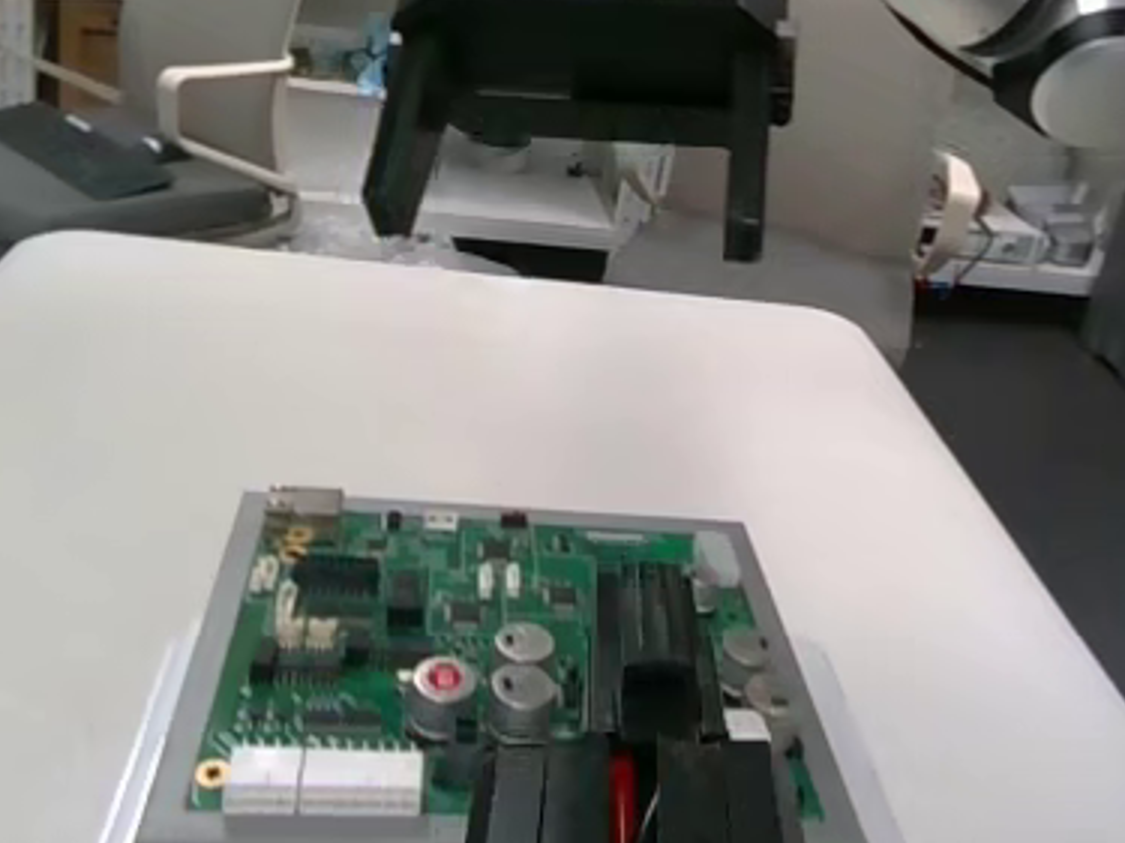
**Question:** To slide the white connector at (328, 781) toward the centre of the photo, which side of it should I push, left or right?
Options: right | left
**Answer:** left

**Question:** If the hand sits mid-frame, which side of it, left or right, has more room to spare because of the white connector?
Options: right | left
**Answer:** right

